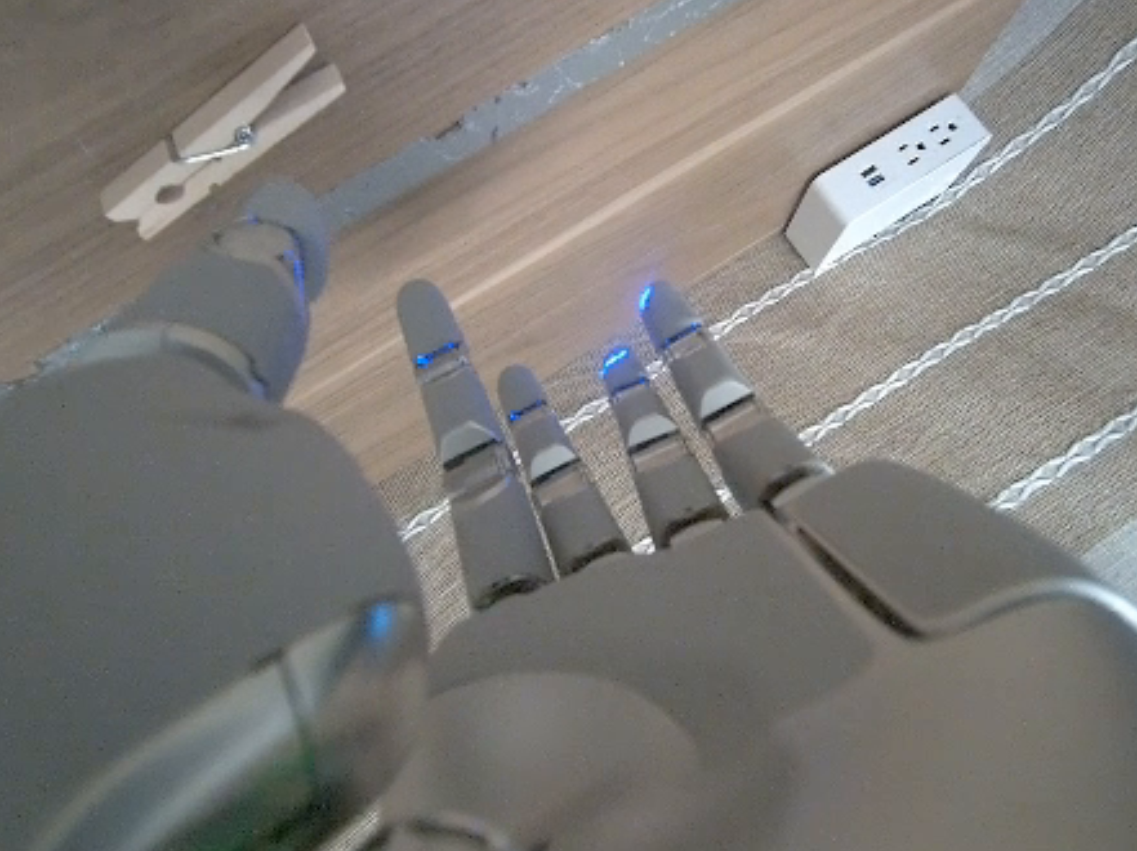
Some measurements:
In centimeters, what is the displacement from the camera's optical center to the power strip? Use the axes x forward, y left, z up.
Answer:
(45.7, -25.2, 18.0)
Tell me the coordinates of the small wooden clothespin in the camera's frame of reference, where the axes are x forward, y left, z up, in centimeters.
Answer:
(16.3, 9.0, 8.1)
